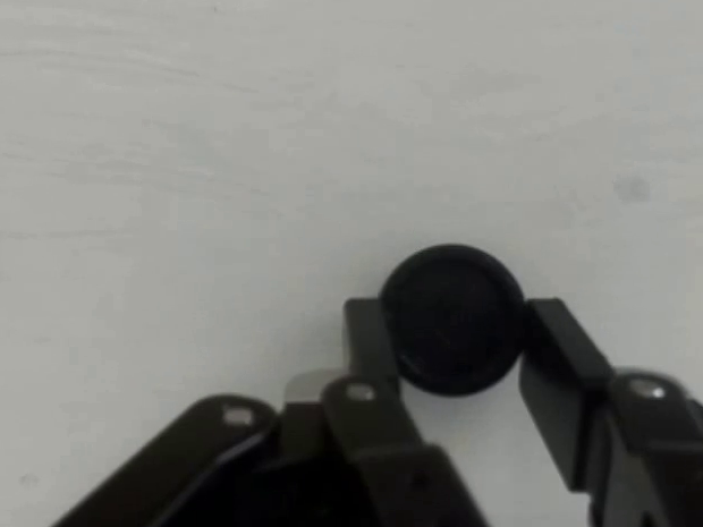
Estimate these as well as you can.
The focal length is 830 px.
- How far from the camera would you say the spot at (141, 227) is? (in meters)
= 0.182
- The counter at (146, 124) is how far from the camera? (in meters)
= 0.182
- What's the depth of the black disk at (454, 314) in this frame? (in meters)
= 0.175
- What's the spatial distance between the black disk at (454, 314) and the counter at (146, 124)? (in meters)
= 0.079
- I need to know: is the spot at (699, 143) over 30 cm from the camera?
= No
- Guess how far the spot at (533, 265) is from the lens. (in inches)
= 7.5
